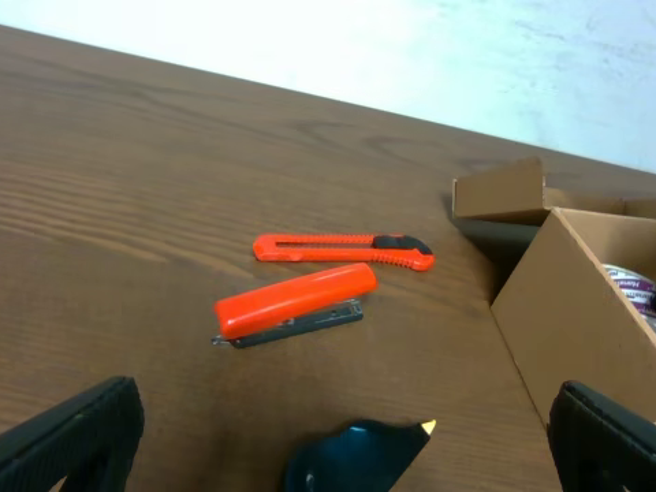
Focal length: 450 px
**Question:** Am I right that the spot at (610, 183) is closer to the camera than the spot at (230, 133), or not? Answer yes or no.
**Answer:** no

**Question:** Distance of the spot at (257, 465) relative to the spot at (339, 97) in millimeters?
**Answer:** Around 483 mm, point to point.

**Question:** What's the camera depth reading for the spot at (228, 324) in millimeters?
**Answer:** Roughly 256 mm from the viewpoint.

